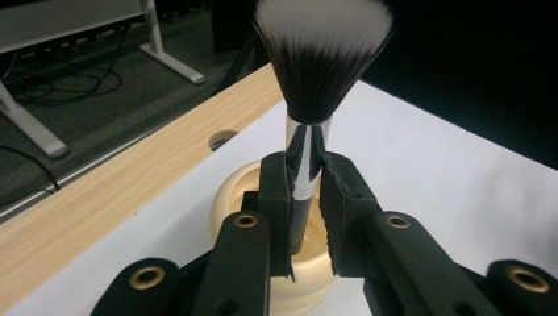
| relative depth the handle located at (303, 198) wrt the makeup brush located at (321, 59) | 1.5 inches. |
| viewer distance to pixel (155, 109) | 55.6 inches. |
| excess range of pixel (483, 219) relative to pixel (302, 57) | 10.0 inches. |
